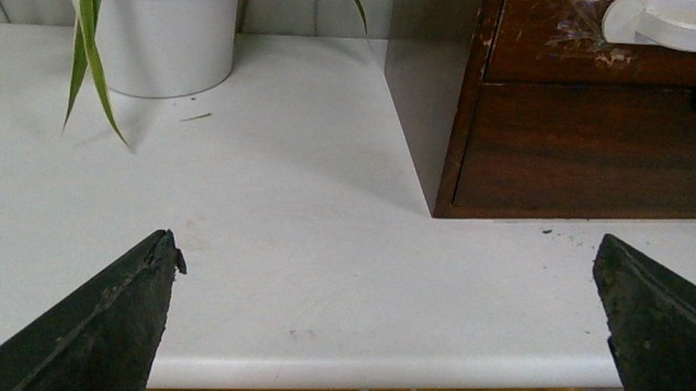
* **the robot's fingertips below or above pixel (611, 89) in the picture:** Below
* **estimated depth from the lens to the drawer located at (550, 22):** 11.8 inches
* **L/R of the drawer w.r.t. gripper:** Right
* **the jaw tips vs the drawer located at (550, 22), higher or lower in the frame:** Lower
